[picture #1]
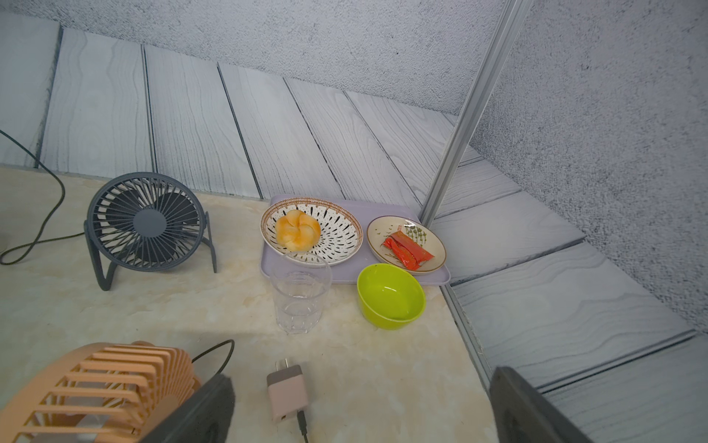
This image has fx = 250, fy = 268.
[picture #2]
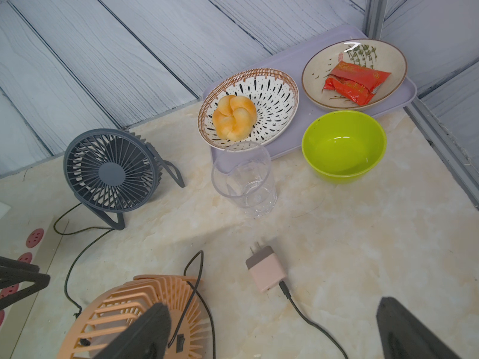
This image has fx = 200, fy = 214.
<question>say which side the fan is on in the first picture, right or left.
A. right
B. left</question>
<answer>B</answer>
